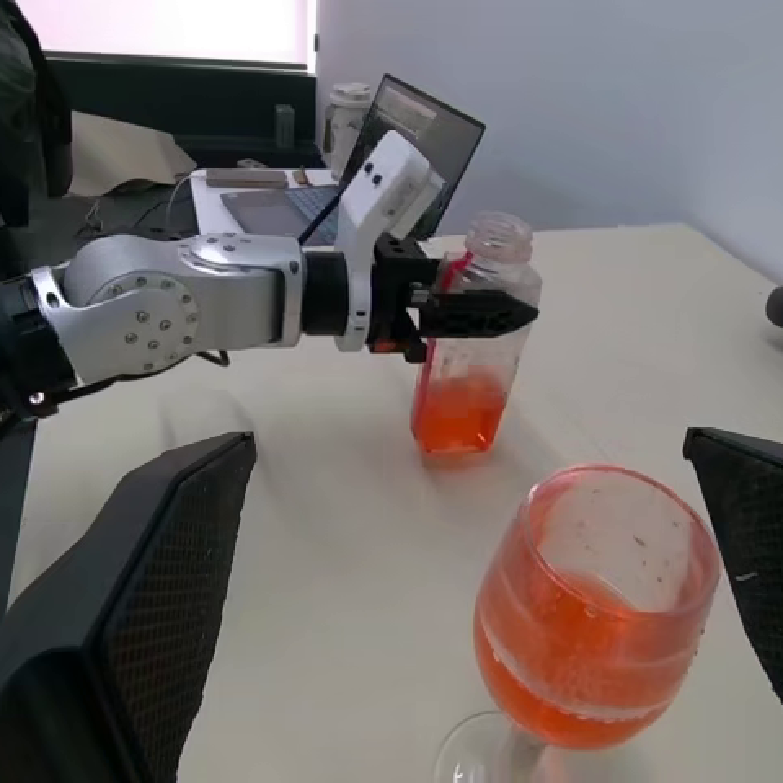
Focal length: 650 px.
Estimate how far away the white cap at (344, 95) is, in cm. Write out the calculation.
Actual span ~ 7.5 cm
Opposite edges: (330, 95), (371, 95)
Apparent span = 371 - 330 = 41 px
Distance from the camera = focal length * actual span / apparent span = 650 * 7.5 / 41 = 118.9 cm
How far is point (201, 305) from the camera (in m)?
0.315
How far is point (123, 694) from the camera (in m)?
0.060
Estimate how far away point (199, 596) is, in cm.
7.8
